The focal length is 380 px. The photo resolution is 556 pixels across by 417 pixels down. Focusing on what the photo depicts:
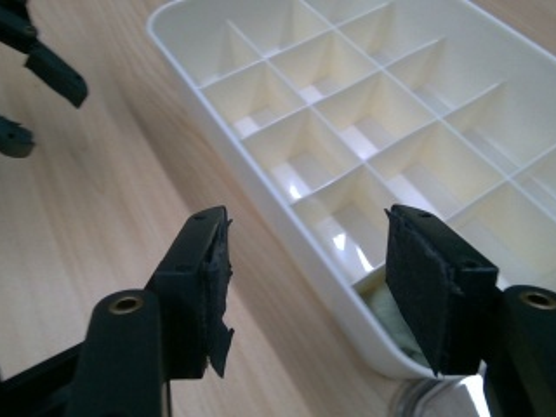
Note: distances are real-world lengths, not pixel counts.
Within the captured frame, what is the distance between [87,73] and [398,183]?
298 millimetres

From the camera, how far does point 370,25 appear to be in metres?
0.31

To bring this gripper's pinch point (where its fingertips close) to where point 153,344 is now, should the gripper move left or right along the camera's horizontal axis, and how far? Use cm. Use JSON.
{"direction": "left", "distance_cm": 2.8}

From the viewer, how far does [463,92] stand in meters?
0.30

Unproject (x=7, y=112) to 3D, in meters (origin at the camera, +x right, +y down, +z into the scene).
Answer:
(-0.240, -0.086, 0.332)

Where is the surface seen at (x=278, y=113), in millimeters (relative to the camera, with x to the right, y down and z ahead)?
(1, -77, 306)

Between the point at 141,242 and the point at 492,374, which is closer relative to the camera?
the point at 492,374

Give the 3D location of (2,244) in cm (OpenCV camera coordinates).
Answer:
(-19.7, 2.6, 26.8)

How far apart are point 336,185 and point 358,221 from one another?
44mm

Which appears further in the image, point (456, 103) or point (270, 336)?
point (456, 103)

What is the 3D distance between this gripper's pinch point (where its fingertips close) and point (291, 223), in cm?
7.5

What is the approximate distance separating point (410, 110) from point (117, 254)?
8.99 inches

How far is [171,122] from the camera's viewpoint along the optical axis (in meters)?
0.32

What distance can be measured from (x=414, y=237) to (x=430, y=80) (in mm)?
278

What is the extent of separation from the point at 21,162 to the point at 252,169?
22.2cm

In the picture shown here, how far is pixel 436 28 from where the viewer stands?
0.29m

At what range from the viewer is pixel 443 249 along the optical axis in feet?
0.25

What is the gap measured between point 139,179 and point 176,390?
15.4 cm

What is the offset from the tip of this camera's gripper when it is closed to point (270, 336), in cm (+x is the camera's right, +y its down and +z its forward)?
(-1.3, 7.2, 11.8)

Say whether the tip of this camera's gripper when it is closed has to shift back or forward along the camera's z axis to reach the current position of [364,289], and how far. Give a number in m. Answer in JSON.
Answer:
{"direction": "forward", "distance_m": 0.101}

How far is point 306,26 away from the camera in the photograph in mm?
318

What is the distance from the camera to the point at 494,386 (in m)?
0.07

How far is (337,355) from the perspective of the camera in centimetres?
22.4

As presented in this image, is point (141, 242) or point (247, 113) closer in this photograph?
point (141, 242)

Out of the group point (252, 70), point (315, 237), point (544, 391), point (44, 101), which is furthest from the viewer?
point (44, 101)

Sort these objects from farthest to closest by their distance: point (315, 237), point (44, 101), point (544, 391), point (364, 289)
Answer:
1. point (44, 101)
2. point (315, 237)
3. point (364, 289)
4. point (544, 391)

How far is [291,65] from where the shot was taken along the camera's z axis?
0.30m
